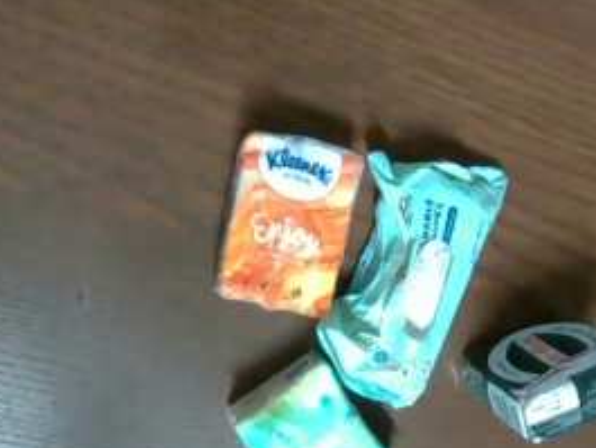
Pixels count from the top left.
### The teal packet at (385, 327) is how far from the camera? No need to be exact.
13 inches

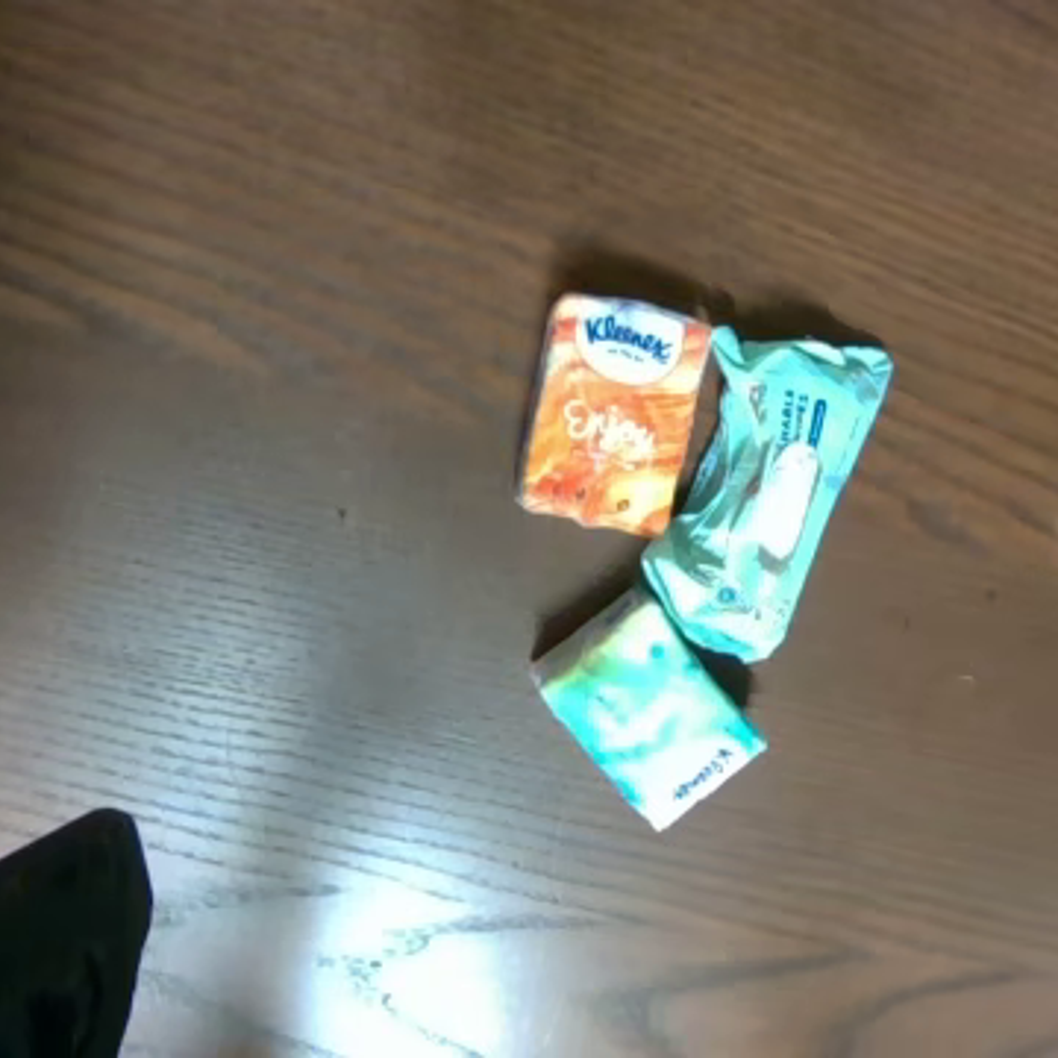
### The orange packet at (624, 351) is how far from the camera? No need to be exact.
12 inches

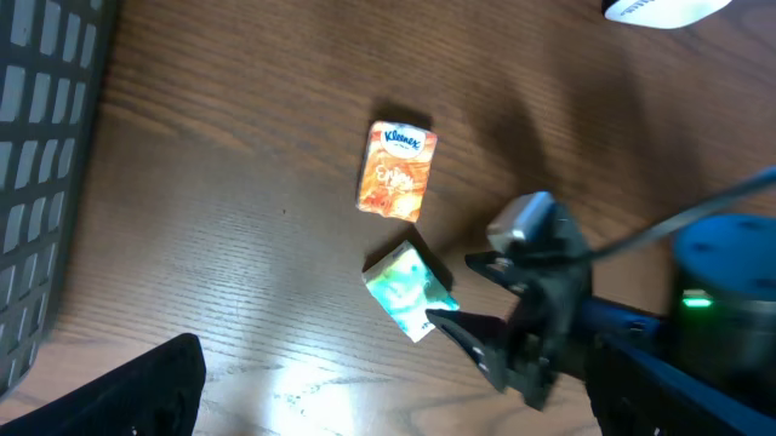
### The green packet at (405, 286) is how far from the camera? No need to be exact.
13 inches

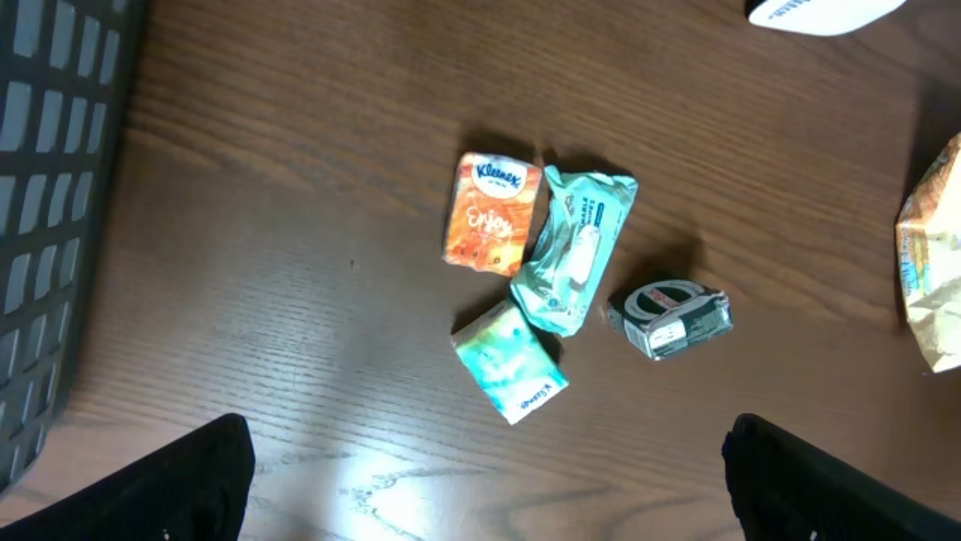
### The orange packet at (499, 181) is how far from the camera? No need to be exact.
12 inches

